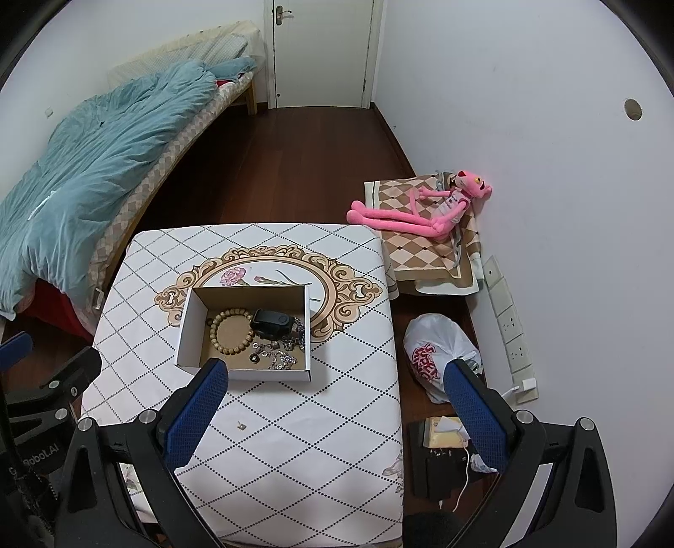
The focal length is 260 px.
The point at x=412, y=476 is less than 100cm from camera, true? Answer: Yes.
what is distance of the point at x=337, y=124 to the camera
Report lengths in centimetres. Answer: About 172.7cm from the camera.
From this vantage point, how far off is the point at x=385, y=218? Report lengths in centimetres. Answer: I'd estimate 83.4cm.
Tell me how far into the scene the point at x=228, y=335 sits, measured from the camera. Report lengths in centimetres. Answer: I'd estimate 37.1cm.
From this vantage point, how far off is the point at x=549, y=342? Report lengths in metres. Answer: Depth: 0.441m.
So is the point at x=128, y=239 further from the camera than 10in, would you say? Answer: Yes.
